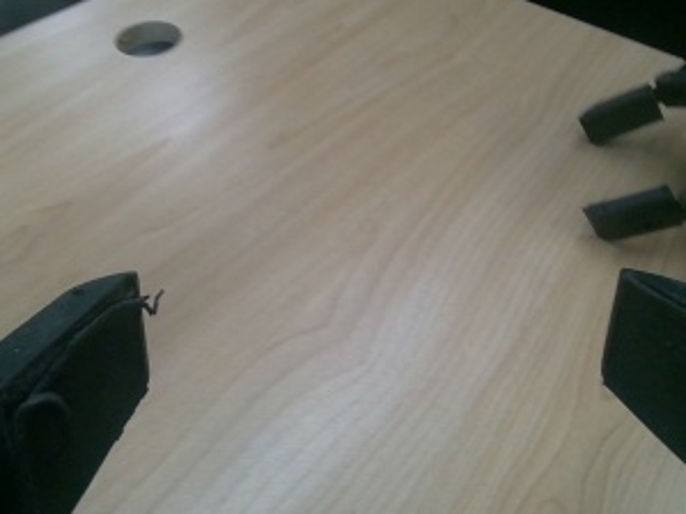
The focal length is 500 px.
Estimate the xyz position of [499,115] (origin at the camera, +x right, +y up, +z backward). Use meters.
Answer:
(0.103, 0.094, -0.335)

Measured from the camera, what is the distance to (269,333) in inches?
9.10

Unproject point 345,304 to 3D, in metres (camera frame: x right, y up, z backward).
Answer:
(0.001, -0.023, -0.244)

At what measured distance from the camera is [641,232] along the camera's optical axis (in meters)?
0.27

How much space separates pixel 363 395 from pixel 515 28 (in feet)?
1.08

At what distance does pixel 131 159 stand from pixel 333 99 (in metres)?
0.14

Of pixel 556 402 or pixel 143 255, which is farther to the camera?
pixel 143 255

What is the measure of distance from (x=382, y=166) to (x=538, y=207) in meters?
0.09

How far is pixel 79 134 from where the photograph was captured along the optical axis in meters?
0.31

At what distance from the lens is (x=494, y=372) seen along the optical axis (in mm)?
227

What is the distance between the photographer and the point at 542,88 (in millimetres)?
356

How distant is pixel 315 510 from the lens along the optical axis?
18.8cm

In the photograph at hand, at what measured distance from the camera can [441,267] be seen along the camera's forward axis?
260mm

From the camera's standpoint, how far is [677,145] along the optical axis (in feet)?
1.07

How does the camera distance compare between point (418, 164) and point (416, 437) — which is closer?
point (416, 437)

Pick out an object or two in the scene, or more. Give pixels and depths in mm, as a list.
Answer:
- tabletop [147, 35]: 375 mm

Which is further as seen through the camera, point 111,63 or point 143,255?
point 111,63

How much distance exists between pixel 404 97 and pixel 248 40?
0.429ft
